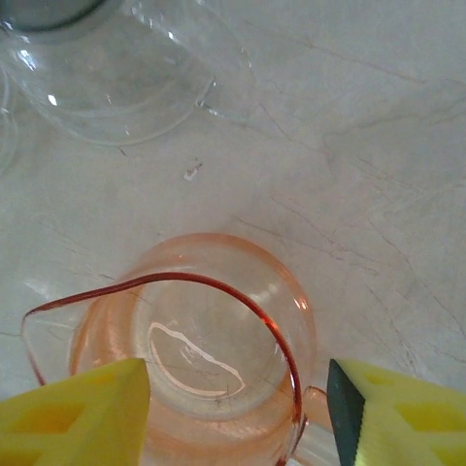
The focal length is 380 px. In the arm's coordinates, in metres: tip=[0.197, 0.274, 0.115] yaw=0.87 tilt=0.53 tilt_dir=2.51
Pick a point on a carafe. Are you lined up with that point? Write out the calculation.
Carafe: at (209, 339)
Going straight down, the gripper lands at: (247, 318)
Offset right in the picture: about -0.020 m
Offset up in the picture: about -0.010 m
Picture right, in the arm's axes = (cos(yaw), sin(yaw)) = (cos(0.87), sin(0.87)) = (0.645, 0.764)
Picture up, in the arm's axes = (-sin(yaw), cos(yaw)) = (-0.764, 0.645)
Move = offset right * picture right + offset up * picture up = -0.020 * (0.645, 0.764) + (-0.010) * (-0.764, 0.645) = (-0.005, -0.022) m
Goal = tip + move = (0.197, 0.274) + (-0.005, -0.022) = (0.192, 0.252) m
Distance to move = sqrt((-0.005)^2 + (-0.022)^2) = 0.023 m
Lined up (within 0.02 m)? 0.023 >= 0.02, so no
